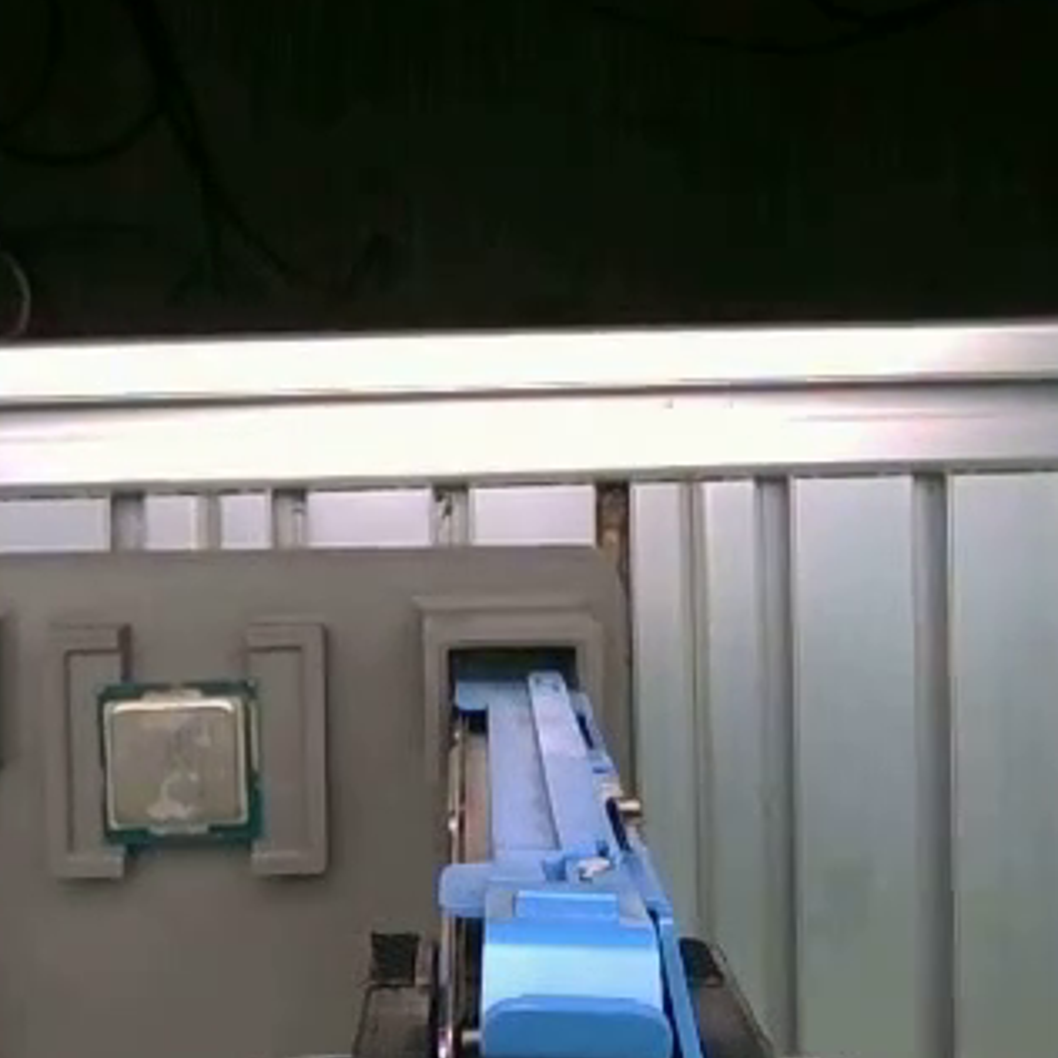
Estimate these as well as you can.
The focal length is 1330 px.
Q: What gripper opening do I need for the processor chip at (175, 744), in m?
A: 0.035 metres
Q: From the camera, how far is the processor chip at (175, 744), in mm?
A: 307 millimetres
